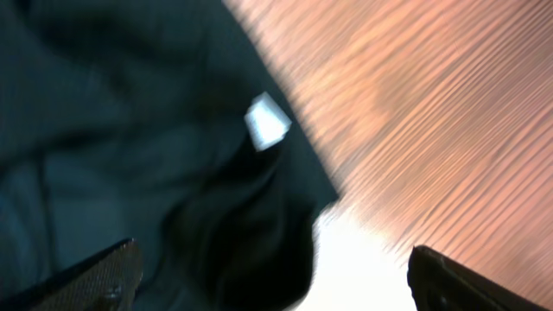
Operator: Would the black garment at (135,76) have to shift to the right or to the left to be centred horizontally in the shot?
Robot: right
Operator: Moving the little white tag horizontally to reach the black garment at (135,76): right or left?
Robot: left
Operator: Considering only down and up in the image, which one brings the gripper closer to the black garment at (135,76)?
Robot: up
